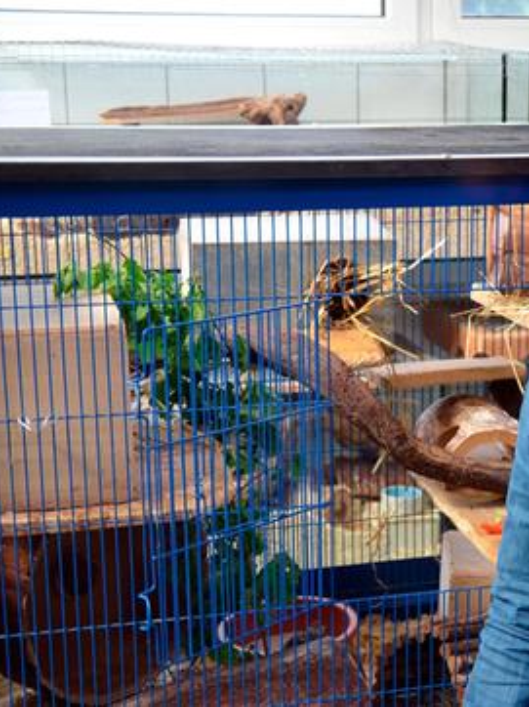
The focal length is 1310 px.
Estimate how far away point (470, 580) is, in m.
2.46
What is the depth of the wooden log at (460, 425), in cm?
238.6
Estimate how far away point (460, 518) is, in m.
2.21
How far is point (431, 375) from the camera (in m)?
2.49
